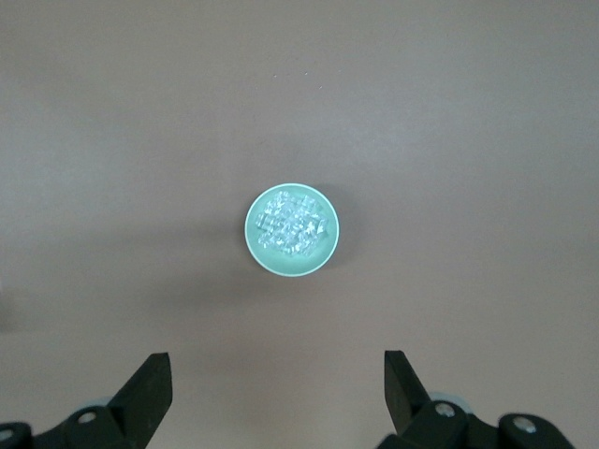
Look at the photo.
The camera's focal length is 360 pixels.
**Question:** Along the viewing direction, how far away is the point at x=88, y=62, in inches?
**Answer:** 21.4 in

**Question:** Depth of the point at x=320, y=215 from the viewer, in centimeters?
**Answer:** 54.5 cm

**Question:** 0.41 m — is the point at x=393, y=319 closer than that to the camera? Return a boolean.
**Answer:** False

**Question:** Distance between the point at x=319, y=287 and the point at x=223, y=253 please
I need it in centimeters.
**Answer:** 16.4 cm

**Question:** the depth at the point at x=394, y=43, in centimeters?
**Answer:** 52.9 cm

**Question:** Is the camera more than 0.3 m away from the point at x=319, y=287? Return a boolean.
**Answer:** True

